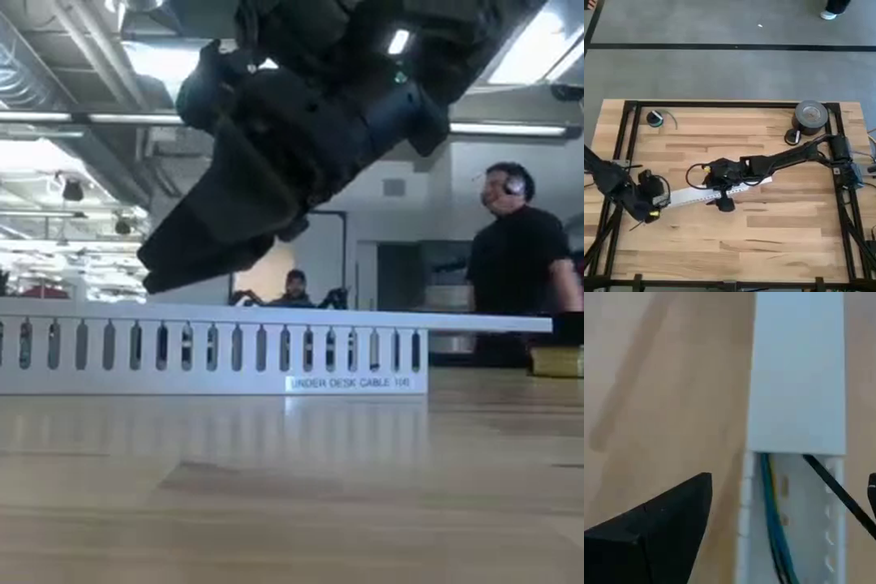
Compared with the jaws, the flat white cover at (798, 373) is off to the right.
For the arm to point straight at the flat white cover at (798, 373), its up/down shift in the gripper's own frame is 1.6 inches up.
The fingertips would come level with the flat white cover at (798, 373) after a forward move of 1.9 inches.
